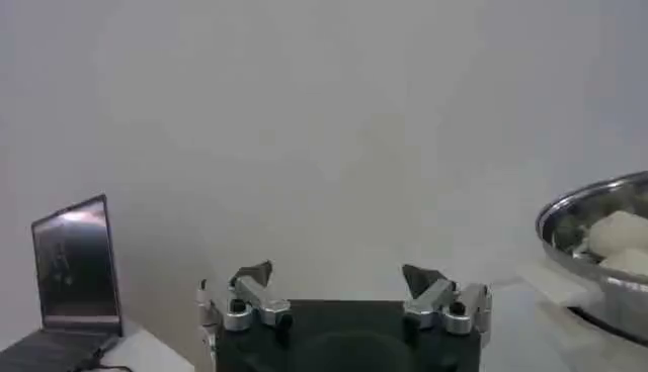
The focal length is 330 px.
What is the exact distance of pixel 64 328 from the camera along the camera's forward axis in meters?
0.649

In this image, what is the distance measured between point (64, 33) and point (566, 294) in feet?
3.115

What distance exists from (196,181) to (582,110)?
0.758 meters

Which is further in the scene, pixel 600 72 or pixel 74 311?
pixel 74 311

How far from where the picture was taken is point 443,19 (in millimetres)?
580

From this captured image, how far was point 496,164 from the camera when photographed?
0.635m

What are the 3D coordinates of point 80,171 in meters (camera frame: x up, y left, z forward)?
(0.034, 0.549, 0.755)

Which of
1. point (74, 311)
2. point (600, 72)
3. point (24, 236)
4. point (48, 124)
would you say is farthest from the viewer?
point (24, 236)

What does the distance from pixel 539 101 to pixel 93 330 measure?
893 mm

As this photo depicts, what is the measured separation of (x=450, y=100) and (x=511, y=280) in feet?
1.286

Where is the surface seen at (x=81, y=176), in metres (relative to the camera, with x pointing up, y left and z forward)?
(0.023, 0.549, 0.757)

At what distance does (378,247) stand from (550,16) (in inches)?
20.27

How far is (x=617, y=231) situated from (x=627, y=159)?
0.847ft

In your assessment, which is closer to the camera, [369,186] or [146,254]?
[369,186]

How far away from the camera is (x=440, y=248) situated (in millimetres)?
695

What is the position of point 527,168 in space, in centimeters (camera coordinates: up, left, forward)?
(3.4, -38.9, 62.8)

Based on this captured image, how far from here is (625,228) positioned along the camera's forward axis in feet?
1.385

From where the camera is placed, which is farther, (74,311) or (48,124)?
(48,124)

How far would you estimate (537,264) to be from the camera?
39.0 cm

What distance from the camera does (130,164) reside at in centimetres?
73.7

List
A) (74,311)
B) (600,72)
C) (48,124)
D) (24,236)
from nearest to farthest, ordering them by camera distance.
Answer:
(600,72) → (74,311) → (48,124) → (24,236)

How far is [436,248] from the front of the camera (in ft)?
2.285

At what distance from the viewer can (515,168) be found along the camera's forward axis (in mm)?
631
